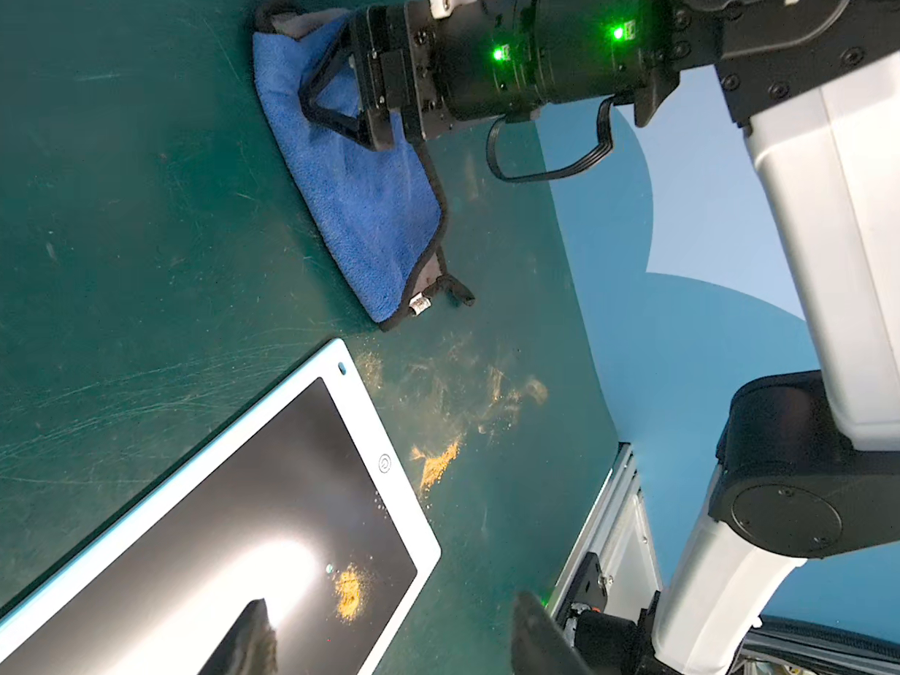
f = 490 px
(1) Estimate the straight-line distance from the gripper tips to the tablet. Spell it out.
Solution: Two hundred ten millimetres.
